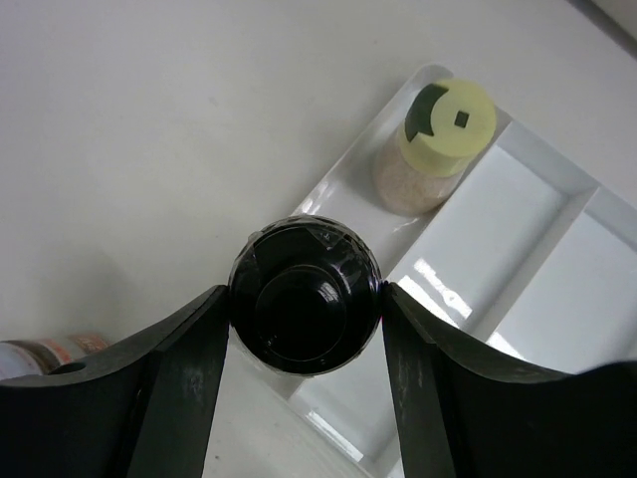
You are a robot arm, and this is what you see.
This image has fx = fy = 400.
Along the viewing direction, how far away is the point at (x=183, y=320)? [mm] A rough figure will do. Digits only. 106
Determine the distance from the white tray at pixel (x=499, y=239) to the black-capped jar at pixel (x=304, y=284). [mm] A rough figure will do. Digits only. 244
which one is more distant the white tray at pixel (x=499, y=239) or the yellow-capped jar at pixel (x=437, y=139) white tray
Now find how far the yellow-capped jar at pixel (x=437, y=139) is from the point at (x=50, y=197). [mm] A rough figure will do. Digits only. 298
